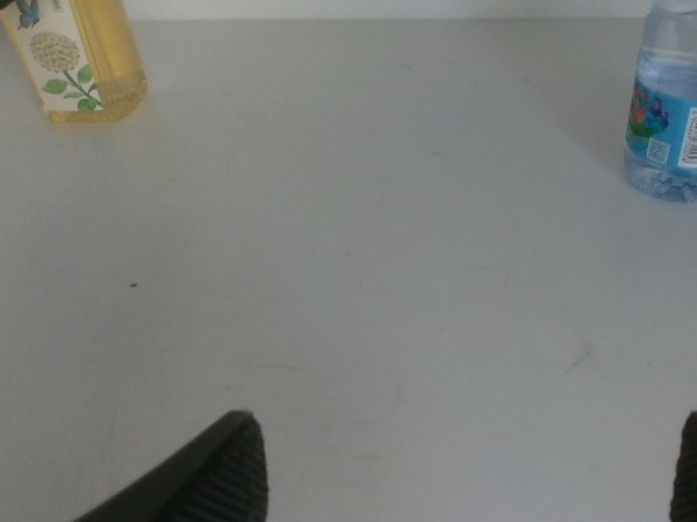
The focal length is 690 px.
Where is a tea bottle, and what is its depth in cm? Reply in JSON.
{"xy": [85, 64], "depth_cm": 41.7}
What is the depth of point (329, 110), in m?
0.467
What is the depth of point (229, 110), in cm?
46.9
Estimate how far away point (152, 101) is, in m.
0.480
